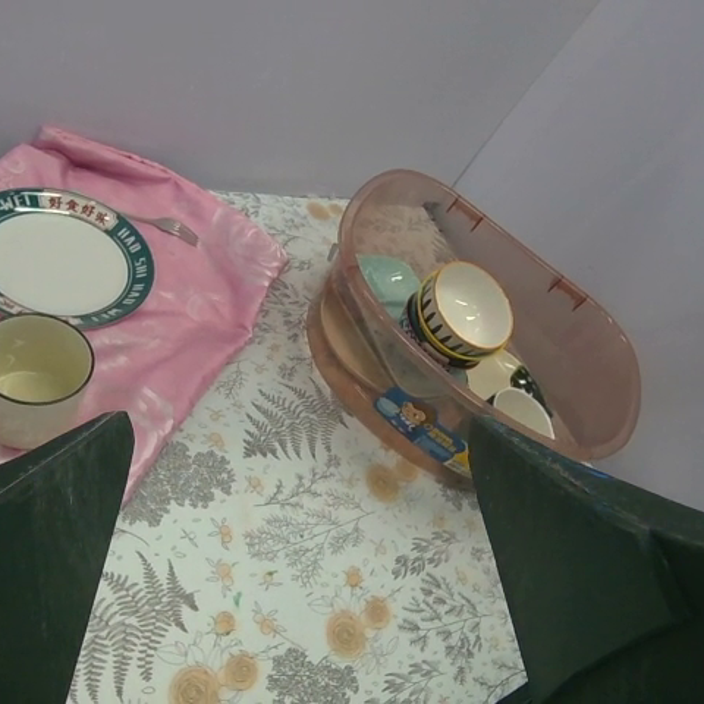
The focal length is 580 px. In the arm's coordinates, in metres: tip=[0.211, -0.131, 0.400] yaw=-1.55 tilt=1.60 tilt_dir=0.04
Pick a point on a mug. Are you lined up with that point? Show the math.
Mug: at (27, 374)
Where the gripper would land, going straight down: (66, 696)
Gap right in the picture ≈ -0.104 m
Gap up in the picture ≈ 0.243 m
Picture right, in the arm's axes = (cos(yaw), sin(yaw)) = (cos(-1.55), sin(-1.55)) = (0.021, -1.000)
Picture up, in the arm's axes = (-sin(yaw), cos(yaw)) = (1.000, 0.021)
Move = gap right × picture right + gap up × picture up = -0.104 × (0.021, -1.000) + 0.243 × (1.000, 0.021) = (0.241, 0.109) m
New position = tip + move = (0.211, -0.131) + (0.241, 0.109) = (0.452, -0.022) m
Distance to move = √(0.241² + 0.109²) = 0.265 m
Lined up (within 0.02 m)? 0.265 ≥ 0.02, so no
